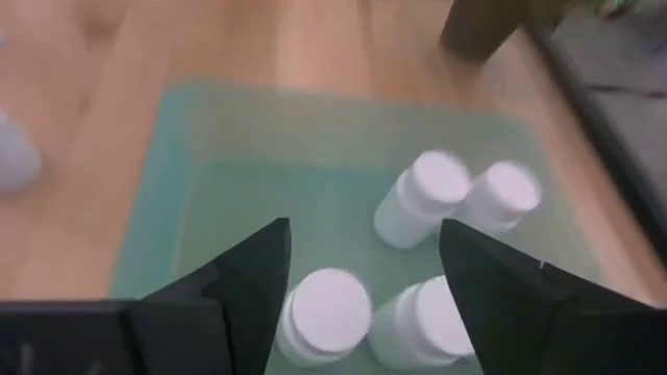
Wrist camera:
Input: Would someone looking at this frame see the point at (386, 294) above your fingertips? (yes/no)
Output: No
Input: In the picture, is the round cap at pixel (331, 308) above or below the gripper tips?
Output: Below
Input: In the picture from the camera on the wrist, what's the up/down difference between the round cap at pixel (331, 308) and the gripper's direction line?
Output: Down by 4 cm
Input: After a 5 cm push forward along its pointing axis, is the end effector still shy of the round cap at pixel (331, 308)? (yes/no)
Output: No
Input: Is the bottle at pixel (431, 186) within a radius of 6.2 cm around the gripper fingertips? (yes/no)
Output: No
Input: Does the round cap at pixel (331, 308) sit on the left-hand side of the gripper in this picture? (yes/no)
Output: Yes
